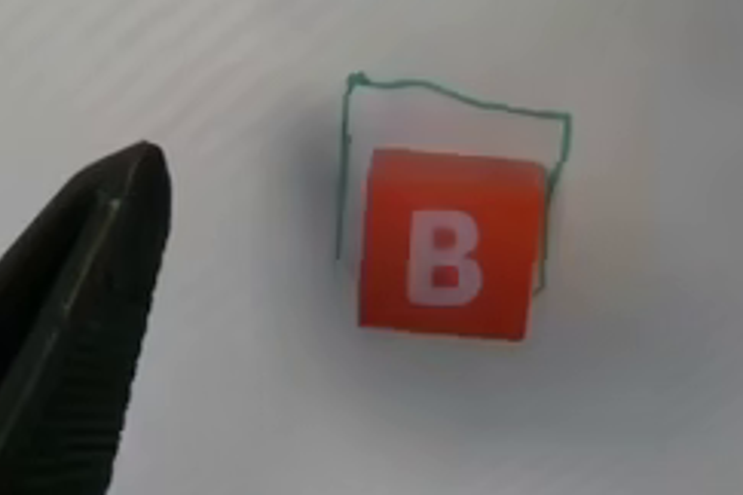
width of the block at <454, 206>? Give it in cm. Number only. 3
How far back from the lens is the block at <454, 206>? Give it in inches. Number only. 7
